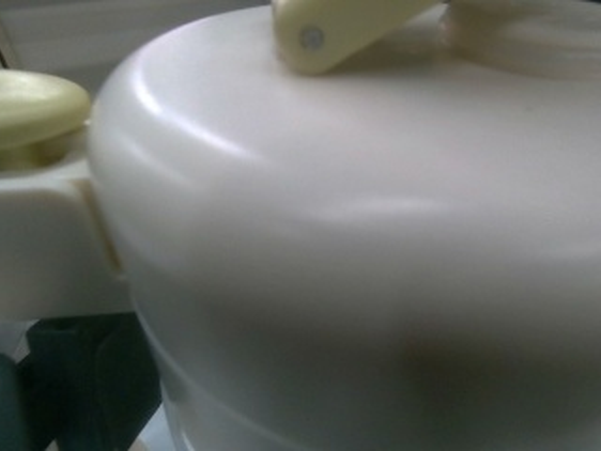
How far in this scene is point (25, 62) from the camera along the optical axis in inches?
45.16

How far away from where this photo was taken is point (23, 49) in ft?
3.714

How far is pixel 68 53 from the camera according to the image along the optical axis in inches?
46.77

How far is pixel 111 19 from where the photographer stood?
47.53 inches

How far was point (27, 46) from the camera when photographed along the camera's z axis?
113.0 cm
